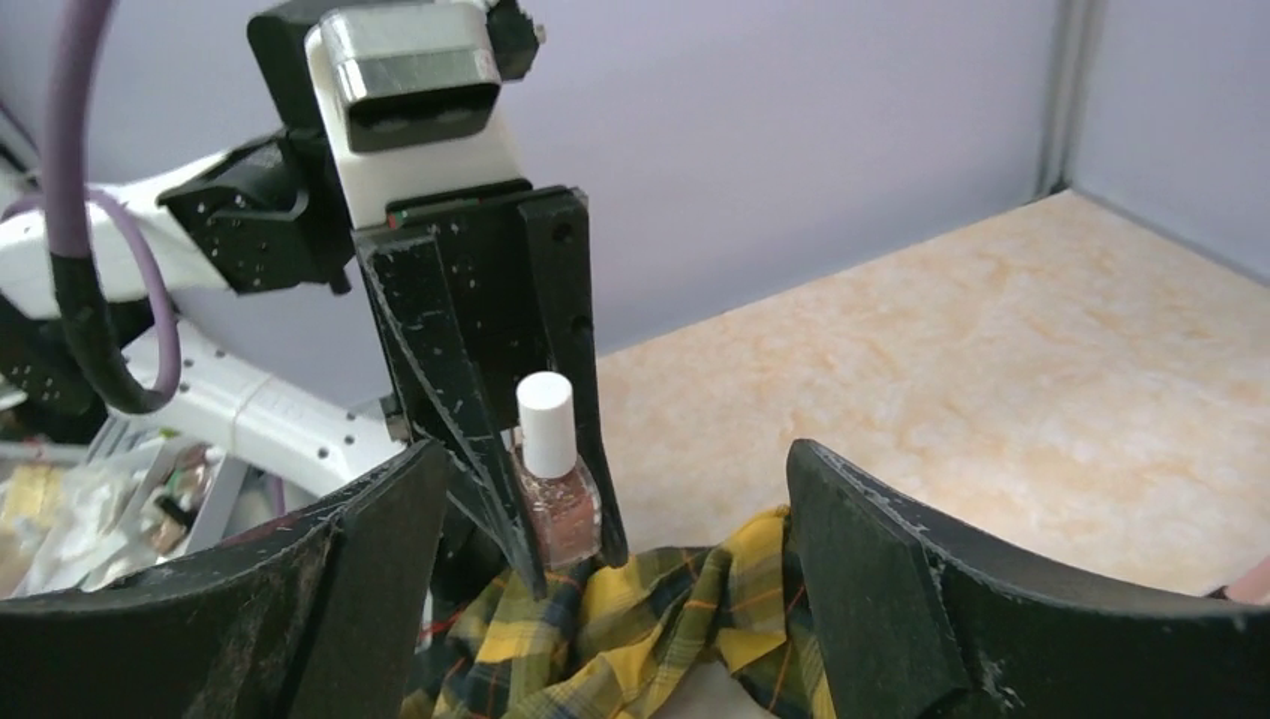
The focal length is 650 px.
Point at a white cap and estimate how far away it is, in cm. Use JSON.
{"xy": [544, 390], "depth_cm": 18.4}
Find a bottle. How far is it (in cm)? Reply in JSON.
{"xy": [557, 483], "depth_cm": 20.0}
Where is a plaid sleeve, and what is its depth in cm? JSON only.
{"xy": [584, 655], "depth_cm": 40.5}
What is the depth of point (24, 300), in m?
0.374
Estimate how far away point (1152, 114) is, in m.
0.663
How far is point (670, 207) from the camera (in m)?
0.737
